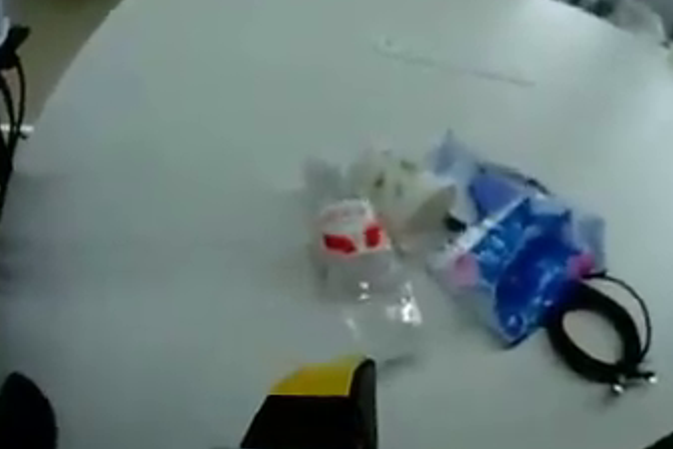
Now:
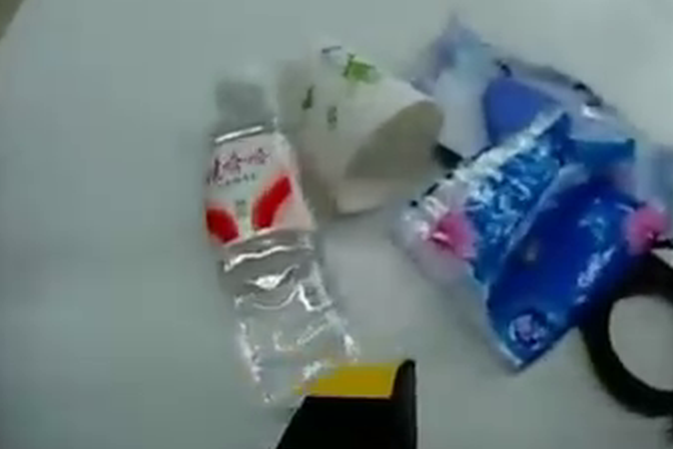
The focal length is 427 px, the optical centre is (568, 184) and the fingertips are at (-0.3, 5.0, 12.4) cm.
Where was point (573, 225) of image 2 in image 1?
[535, 264]
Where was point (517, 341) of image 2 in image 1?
[510, 330]
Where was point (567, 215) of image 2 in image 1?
[531, 257]
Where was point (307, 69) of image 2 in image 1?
[375, 161]
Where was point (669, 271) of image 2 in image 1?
[596, 293]
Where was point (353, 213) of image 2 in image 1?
[404, 252]
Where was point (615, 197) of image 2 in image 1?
[561, 246]
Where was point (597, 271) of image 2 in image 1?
[552, 292]
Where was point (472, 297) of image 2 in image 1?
[478, 306]
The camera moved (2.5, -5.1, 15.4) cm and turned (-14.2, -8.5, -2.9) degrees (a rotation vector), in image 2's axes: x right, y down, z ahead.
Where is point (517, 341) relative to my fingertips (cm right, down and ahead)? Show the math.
Match in image 1: (510, 330)
Lens distortion: small
Without the rotation = (510, 330) rotated by (14.2, 8.5, 2.9) degrees = (571, 217)
Parallax in y = 217 - 341 = -124 px
Pixels from centre = 217 - 184 = 33 px
Depth = (focal length * move down - pixels from centre * move ahead) / parallax = (427 * (-5.1) - 33 * 15.4) / (-124) = (-2177.7 - 508.2) / (-124) = -2685.9 / (-124) = 21.7 cm
Right of the camera ≈ -2.7 cm
Down from the camera ≈ 8.4 cm
Offset = (right, down, depth) - fingertips = (-2.7, 8.4, 21.7) - (-0.3, 5.0, 12.4) = (-2.4, 3.4, 9.3) cm
Between the fingers? no
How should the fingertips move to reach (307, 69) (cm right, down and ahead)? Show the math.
Match in image 1: (375, 161)
Lens distortion: too large to triangulate
Estimated depth ≈ 18.5 cm
Right of the camera ≈ -13.5 cm
Down from the camera ≈ -6.0 cm
Offset = (right, down, depth) - fingertips = (-13.5, -6.0, 18.5) - (-0.3, 5.0, 12.4) = (-13.2, -11.0, 6.1) cm
Between the fingers? no
